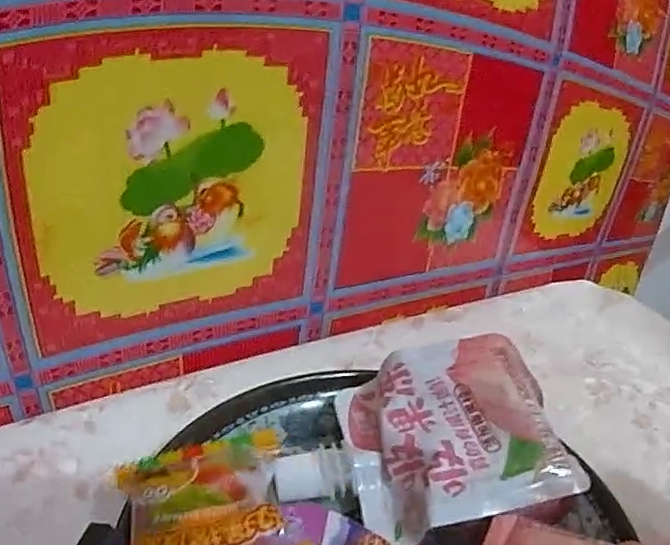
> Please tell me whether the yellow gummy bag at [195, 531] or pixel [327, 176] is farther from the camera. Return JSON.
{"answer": "pixel [327, 176]"}
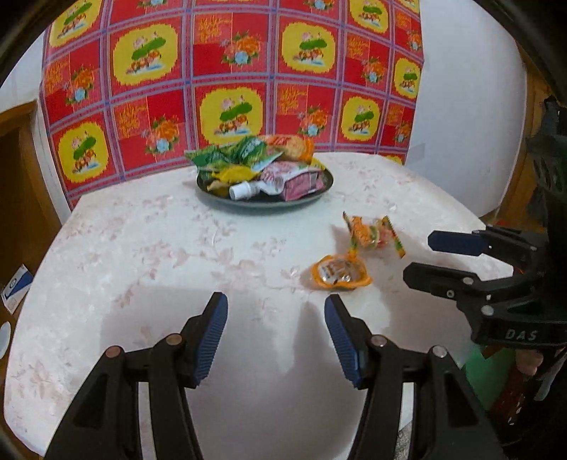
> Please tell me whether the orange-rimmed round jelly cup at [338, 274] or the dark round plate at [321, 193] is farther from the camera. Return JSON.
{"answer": "dark round plate"}
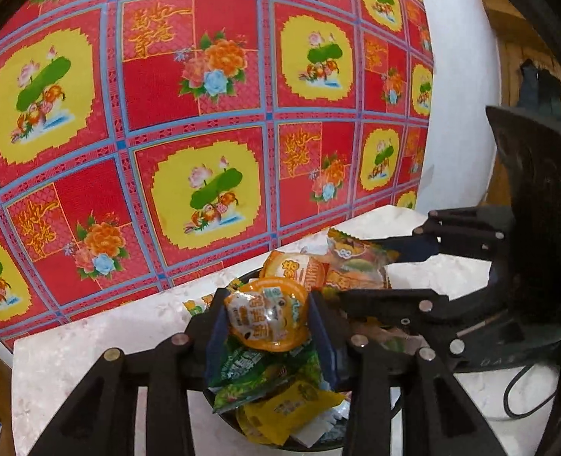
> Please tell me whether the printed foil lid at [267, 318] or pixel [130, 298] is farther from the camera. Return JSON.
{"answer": "pixel [130, 298]"}
